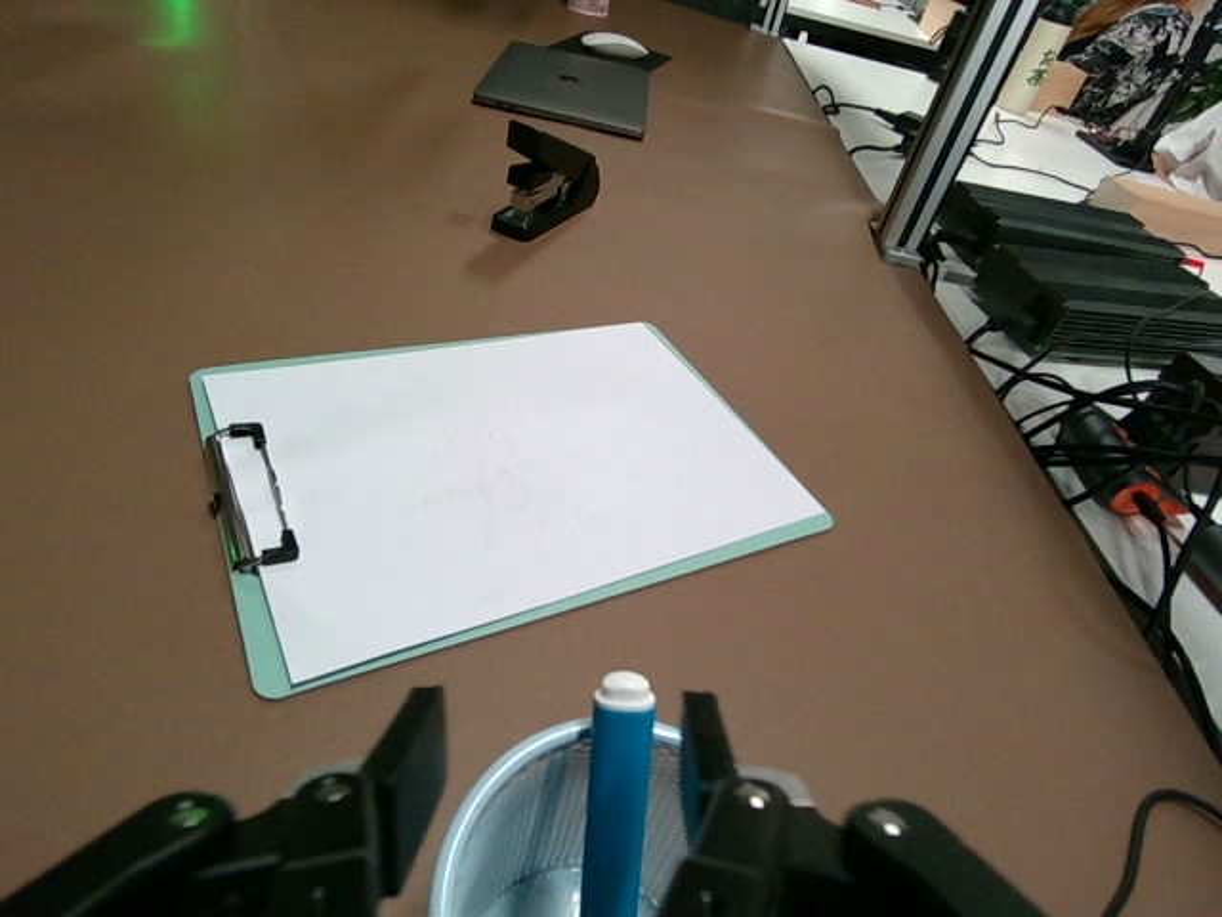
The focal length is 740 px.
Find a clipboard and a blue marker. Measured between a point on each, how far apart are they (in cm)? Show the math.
Clipboard: pixel (443, 495), depth ≈ 38.0 cm
Blue marker: pixel (621, 736), depth ≈ 17.0 cm
Difference across the image ≈ 10.1 cm
Depth difference = 38.0 - 17.0 = 21.0 cm
Total distance = √(difference across the image² + depth difference²) = √(10.1² + 21.0²) = 23.3 cm
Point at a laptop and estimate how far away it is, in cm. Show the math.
Pixel: (537, 81)
Opposite edges: (489, 70), (645, 104)
Span in the image = √((645 - 489)² + (104 - 70)²) = 160 px
Real span ≈ 20.8 cm
Distance = focal length · real span / span in the image = 740 · 20.8 / 160 = 96.2 cm
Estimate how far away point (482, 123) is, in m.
0.828
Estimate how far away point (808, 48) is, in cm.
165.4
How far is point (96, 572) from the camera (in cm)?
30.8
